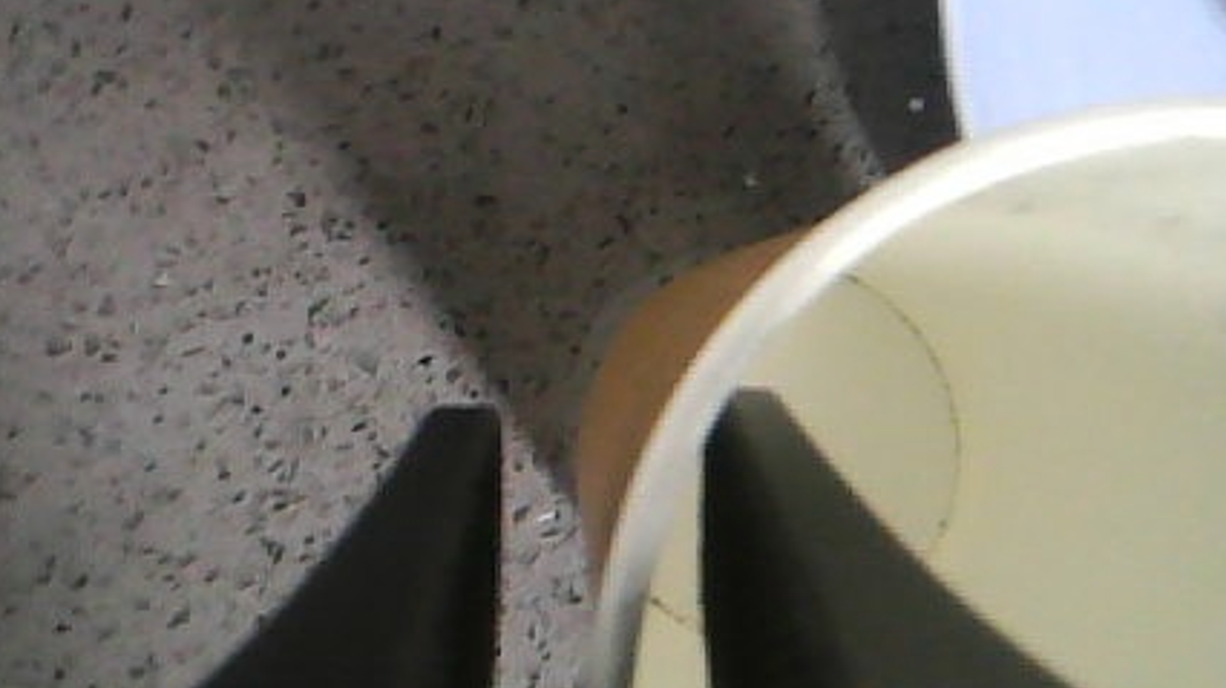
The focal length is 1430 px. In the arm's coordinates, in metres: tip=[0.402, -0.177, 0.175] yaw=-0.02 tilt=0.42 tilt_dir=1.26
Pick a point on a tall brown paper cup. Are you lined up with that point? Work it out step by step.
Tall brown paper cup: pixel (1089, 487)
Going straight down, the gripper lands at: (601, 495)
Gap right in the picture ≈ 0.066 m
Gap up in the picture ≈ -0.010 m
Picture right, in the arm's axes = (cos(yaw), sin(yaw)) = (cos(-0.02), sin(-0.02)) = (1.000, -0.020)
Picture up, in the arm's axes = (-sin(yaw), cos(yaw)) = (0.020, 1.000)
Move = gap right × picture right + gap up × picture up = 0.066 × (1.000, -0.020) + (-0.010) × (0.020, 1.000) = (0.066, -0.011) m
New position = tip + move = (0.402, -0.177) + (0.066, -0.011) = (0.468, -0.188) m
Distance to move = √(0.066² + (-0.011)²) = 0.067 m
Lined up (within 0.02 m)? 0.067 ≥ 0.02, so no
